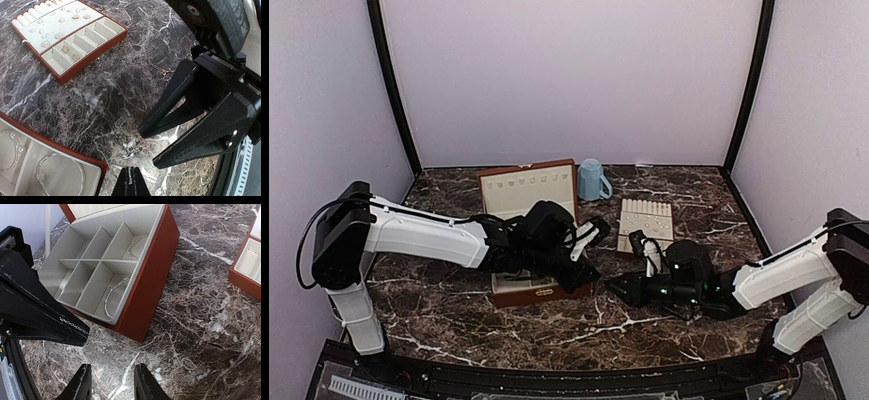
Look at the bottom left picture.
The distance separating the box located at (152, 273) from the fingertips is 0.11 meters.
